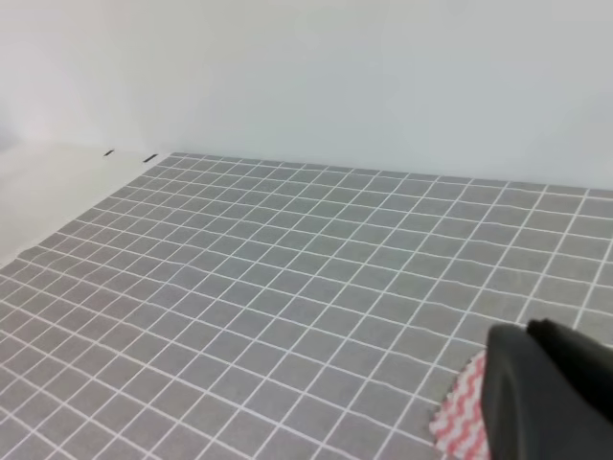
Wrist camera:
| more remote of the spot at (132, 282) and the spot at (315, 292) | the spot at (132, 282) |
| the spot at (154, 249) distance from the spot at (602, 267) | 0.524 m |
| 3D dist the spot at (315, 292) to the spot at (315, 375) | 0.121 m |
